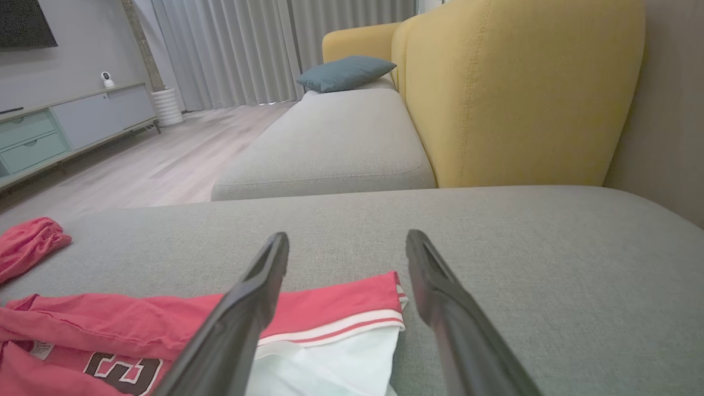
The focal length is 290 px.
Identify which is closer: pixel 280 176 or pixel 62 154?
pixel 280 176

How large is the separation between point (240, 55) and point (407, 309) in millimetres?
4088

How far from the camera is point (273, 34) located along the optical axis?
11.483 feet

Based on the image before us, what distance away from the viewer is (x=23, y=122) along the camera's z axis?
1.729 meters

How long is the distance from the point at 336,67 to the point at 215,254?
1649 millimetres

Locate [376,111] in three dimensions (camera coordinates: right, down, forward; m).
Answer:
(0.092, -0.322, 1.118)

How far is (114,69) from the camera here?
282.0 cm

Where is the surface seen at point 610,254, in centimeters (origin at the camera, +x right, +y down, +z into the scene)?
(28.0, 6.1, 31.3)

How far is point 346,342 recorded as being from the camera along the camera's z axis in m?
0.224

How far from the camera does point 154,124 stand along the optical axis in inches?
116.49

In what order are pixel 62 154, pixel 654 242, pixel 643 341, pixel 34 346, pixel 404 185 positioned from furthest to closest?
pixel 62 154
pixel 404 185
pixel 654 242
pixel 34 346
pixel 643 341

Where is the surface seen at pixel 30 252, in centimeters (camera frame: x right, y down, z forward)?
(-48.0, 8.0, 39.7)

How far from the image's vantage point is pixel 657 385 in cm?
19.2

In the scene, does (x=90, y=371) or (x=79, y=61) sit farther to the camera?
(x=79, y=61)

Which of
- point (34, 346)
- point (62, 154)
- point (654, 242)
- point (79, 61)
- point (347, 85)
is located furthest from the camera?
point (79, 61)

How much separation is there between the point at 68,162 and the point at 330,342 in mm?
3155

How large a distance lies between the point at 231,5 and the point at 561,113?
3.936 m

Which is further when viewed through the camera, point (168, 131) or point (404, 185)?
point (168, 131)

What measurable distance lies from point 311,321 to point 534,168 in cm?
52.3

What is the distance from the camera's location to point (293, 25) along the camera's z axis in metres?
3.469

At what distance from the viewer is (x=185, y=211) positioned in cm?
51.5

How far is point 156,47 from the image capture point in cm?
343.3

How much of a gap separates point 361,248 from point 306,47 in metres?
3.756
